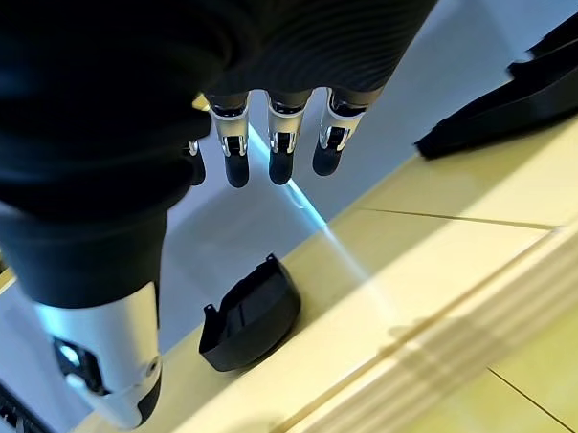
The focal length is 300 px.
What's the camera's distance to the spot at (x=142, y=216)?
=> Seen from the camera, the spot at (x=142, y=216) lies at a depth of 59 mm.
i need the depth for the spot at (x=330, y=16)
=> The estimated depth of the spot at (x=330, y=16) from the camera is 69 mm.
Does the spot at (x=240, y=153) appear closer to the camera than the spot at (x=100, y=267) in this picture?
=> nope
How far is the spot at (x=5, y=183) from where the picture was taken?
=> From where the picture was taken, the spot at (x=5, y=183) is about 49 mm away.
